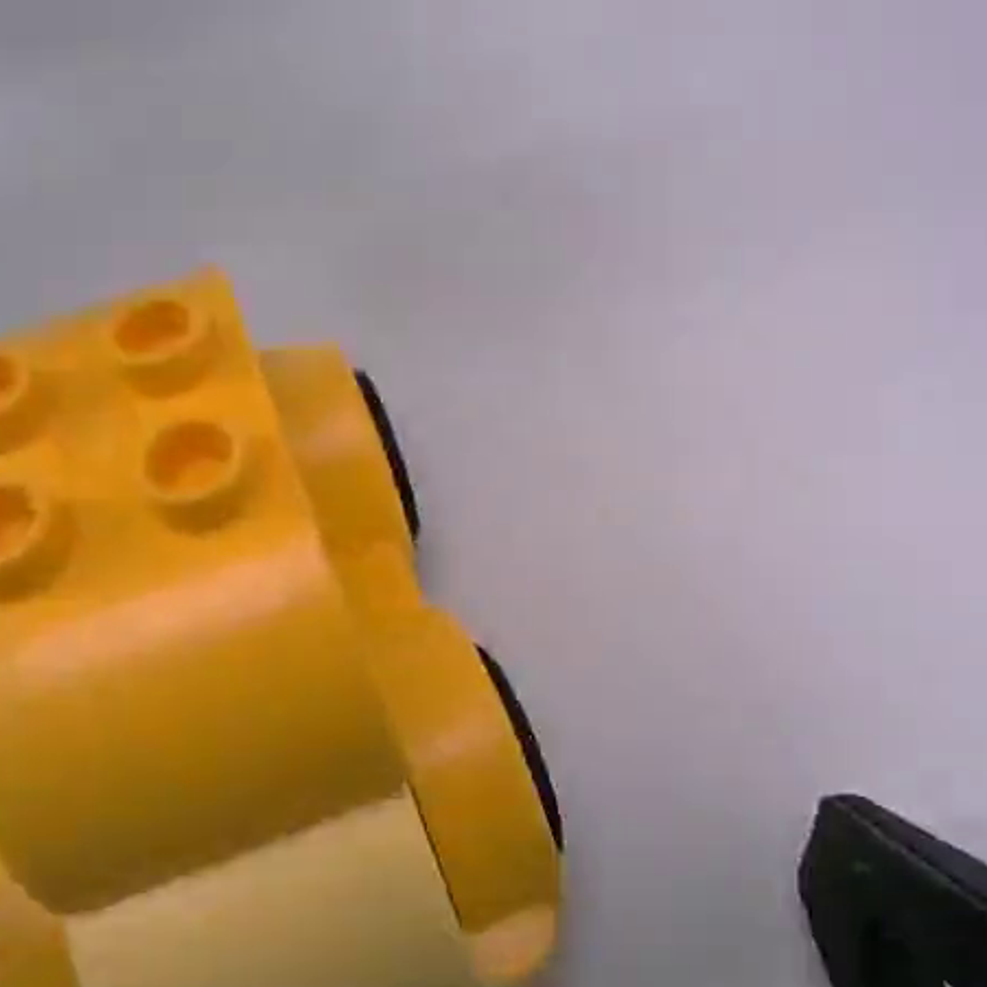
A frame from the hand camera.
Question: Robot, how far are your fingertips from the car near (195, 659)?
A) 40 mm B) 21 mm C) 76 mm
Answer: A

